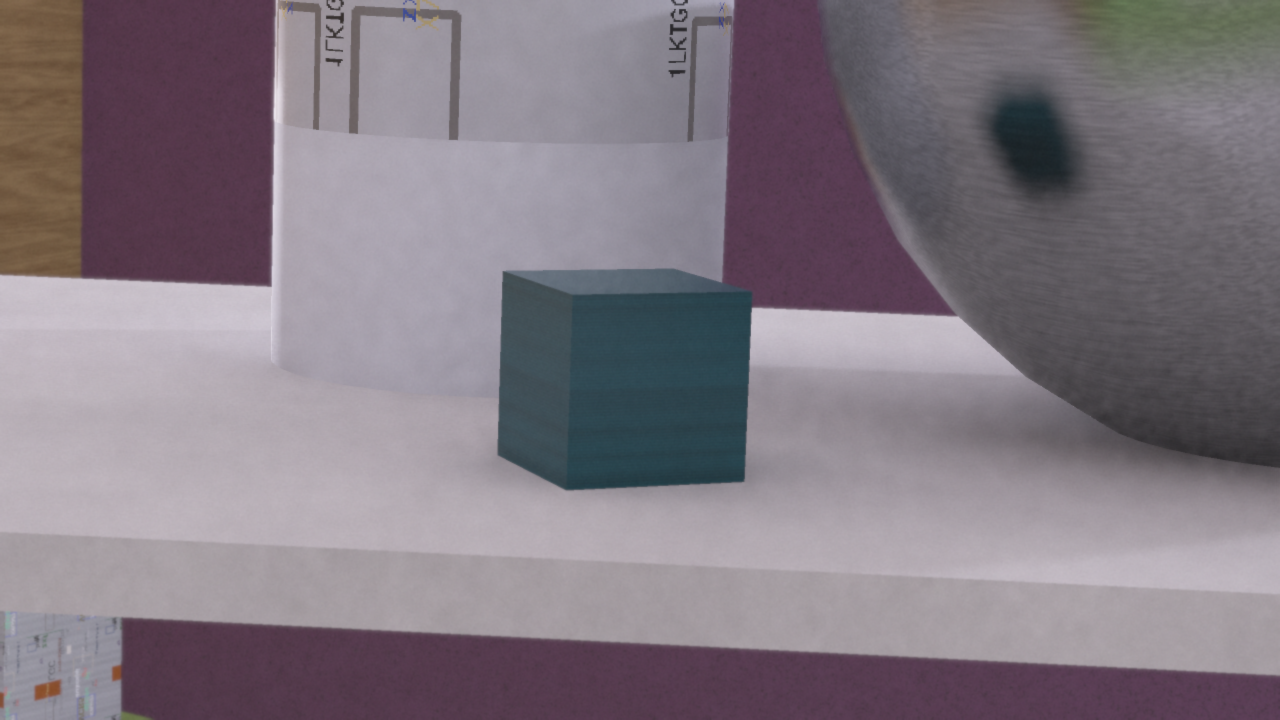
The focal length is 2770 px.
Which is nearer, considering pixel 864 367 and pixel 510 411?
pixel 510 411

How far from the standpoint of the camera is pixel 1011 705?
12.286 feet

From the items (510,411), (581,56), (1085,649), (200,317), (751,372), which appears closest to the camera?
(1085,649)

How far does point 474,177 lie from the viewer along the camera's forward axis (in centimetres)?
42.8

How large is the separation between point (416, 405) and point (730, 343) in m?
0.073

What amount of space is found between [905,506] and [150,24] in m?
4.252

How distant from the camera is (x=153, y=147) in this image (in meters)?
4.514

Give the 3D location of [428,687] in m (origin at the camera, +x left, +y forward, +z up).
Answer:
(0.329, 4.309, -0.510)

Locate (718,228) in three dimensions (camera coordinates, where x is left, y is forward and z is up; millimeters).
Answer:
(-13, 457, 22)

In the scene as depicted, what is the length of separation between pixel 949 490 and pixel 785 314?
0.585 ft

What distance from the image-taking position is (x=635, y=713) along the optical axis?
161.17 inches

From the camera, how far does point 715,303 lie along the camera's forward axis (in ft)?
1.198

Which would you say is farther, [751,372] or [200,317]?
[200,317]

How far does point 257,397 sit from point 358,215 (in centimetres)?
3.3

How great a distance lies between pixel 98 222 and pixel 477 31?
14.012 ft

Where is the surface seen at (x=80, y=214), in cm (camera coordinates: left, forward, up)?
(93.4, 461.9, 24.3)

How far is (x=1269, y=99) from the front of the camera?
13.58 inches

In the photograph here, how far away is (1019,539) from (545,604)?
6.1 cm

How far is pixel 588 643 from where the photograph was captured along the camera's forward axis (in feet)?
13.544

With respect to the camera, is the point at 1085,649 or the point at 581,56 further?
the point at 581,56

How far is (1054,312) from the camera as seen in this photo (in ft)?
1.264

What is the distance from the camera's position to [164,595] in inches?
12.75

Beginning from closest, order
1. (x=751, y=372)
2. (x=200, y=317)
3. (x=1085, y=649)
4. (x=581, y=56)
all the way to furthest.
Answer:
1. (x=1085, y=649)
2. (x=581, y=56)
3. (x=751, y=372)
4. (x=200, y=317)
